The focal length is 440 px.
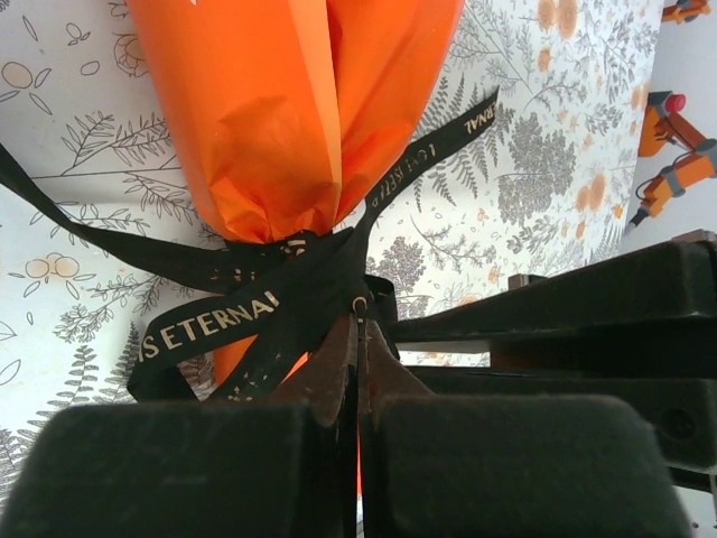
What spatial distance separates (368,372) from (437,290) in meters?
0.284

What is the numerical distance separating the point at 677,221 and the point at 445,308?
0.492 metres

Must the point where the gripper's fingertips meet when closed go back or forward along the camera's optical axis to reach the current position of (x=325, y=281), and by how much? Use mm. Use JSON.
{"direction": "forward", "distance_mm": 45}

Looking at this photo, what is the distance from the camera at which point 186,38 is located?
15.2cm

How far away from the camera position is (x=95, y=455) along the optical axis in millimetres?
31

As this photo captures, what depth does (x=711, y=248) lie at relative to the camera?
0.386 ft

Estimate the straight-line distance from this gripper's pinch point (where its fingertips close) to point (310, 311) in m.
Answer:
0.050

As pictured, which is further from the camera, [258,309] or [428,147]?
[428,147]

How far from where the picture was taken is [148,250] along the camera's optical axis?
0.208 m

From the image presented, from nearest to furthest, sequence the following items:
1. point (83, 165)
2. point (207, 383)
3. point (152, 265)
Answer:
point (83, 165)
point (152, 265)
point (207, 383)

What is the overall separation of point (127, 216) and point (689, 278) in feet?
0.704

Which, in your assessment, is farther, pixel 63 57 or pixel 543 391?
pixel 63 57

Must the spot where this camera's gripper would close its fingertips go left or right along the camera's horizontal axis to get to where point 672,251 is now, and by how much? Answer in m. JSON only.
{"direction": "right", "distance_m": 0.085}

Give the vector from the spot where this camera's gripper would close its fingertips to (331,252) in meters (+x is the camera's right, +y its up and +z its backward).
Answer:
(-0.012, 0.026, -0.049)

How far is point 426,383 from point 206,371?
142mm

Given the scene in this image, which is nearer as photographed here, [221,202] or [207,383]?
[221,202]

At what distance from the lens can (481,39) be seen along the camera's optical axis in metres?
0.340

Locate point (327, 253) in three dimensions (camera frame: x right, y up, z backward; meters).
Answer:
(-0.012, 0.007, -0.198)

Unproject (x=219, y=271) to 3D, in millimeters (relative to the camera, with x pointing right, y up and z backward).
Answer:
(-64, -1, -209)

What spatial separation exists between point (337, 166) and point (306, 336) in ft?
0.260

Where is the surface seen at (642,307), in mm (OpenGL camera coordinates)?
(79, -10, -120)

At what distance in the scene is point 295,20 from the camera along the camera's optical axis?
0.167 meters

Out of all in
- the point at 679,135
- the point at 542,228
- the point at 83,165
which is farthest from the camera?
the point at 679,135

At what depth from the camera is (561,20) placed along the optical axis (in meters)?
0.411

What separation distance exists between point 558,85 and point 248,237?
0.380 m

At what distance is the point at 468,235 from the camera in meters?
0.384

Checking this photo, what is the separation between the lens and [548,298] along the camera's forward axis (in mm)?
139
